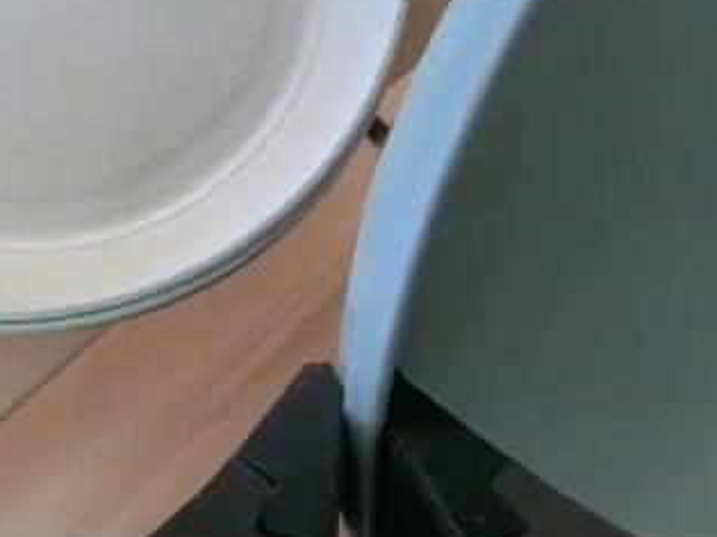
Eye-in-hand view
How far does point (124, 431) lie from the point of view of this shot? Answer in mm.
348mm
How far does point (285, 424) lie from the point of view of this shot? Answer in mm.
83mm
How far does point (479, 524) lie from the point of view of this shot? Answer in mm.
64mm
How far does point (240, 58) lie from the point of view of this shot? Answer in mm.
195mm
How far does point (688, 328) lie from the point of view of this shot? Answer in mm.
143mm
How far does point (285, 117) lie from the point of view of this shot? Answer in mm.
188mm
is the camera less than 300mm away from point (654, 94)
yes
